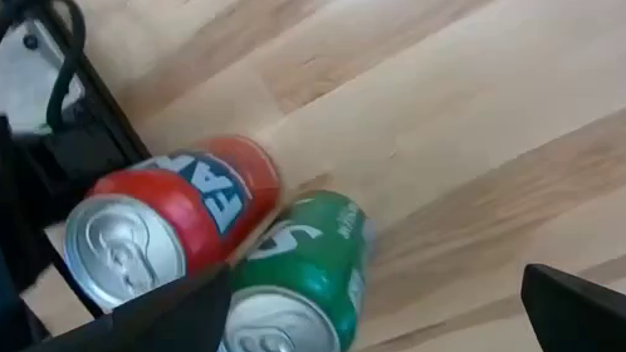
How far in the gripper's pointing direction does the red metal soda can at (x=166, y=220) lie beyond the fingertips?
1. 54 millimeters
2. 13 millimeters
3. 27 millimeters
1

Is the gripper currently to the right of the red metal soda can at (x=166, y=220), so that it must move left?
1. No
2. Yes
2

